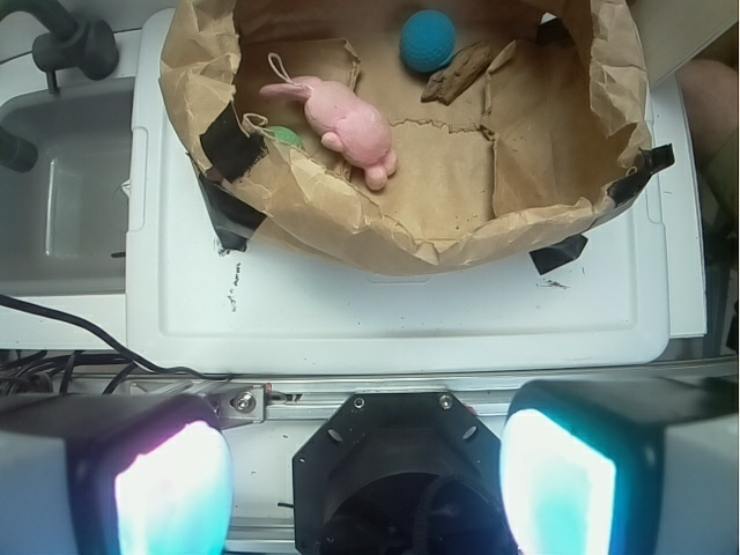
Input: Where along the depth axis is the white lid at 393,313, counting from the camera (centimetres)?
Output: 28.1 cm
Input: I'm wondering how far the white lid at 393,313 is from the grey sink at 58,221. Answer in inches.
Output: 11.3 in
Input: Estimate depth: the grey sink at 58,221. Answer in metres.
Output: 0.304 m
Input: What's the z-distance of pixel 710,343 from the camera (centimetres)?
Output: 27.3 cm
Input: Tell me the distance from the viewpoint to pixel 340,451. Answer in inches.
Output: 9.7 in
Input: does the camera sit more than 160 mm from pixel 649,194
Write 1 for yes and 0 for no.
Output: 1
